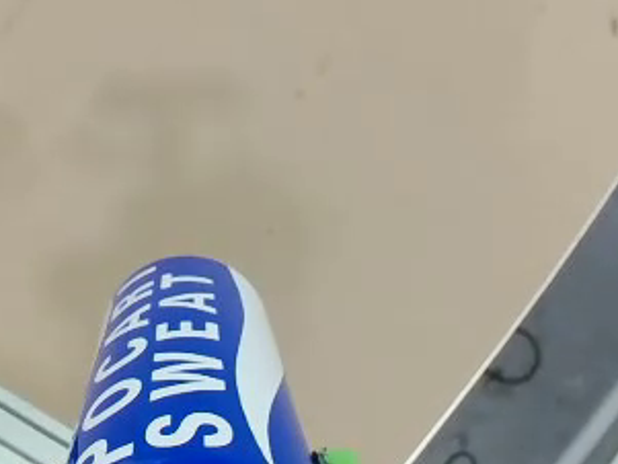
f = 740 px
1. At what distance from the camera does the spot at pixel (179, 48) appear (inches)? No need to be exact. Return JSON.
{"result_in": 17}
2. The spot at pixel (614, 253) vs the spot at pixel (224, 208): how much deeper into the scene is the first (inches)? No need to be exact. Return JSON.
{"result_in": 43}
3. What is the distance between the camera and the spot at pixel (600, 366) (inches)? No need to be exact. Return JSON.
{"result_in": 62}
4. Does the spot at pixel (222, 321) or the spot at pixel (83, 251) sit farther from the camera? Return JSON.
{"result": "spot at pixel (83, 251)"}
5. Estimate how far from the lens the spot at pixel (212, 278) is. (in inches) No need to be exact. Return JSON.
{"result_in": 7}
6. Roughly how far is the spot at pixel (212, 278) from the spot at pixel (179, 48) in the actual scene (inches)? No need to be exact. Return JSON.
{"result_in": 11}
